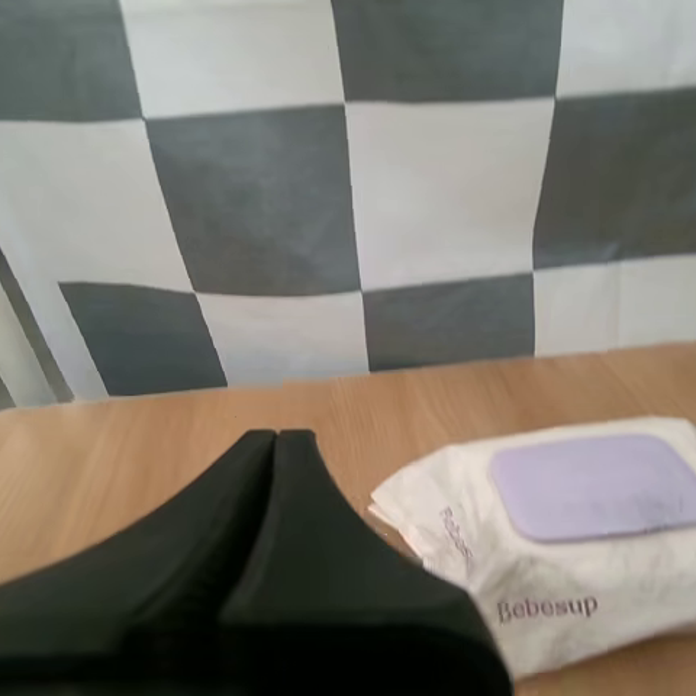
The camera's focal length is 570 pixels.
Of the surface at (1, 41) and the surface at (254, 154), the surface at (254, 154) is lower.
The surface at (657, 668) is 0.000m above the tabletop.
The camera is 0.318m above the tabletop.
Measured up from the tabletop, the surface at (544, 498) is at 0.074m.
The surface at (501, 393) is 0.000m above the tabletop.
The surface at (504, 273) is 0.080m above the tabletop.
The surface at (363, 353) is 0.017m above the tabletop.
